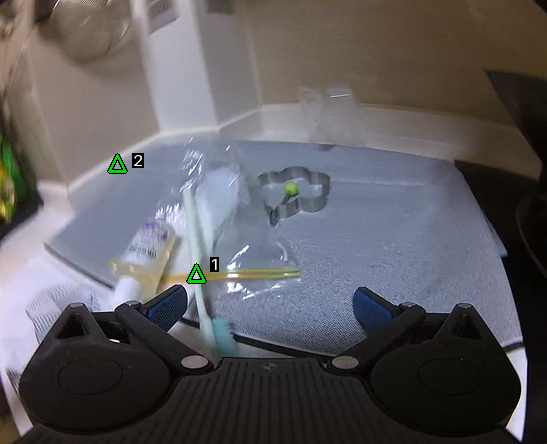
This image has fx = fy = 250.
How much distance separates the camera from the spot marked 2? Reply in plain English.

The spot marked 2 sits about 38.0 centimetres away.

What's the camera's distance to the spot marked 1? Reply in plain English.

Its depth is about 17.6 centimetres.

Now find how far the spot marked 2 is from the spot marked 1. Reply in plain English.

My estimate is 32.6 centimetres.

